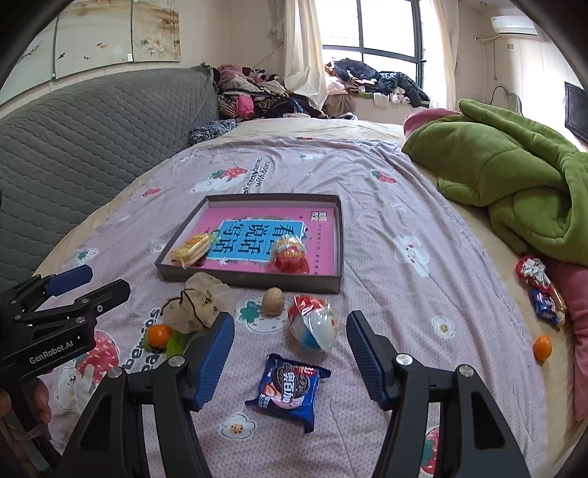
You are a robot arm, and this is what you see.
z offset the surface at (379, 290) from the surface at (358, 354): 19.4 cm
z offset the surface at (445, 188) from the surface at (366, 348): 40.8 cm
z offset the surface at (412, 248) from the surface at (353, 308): 7.7 cm
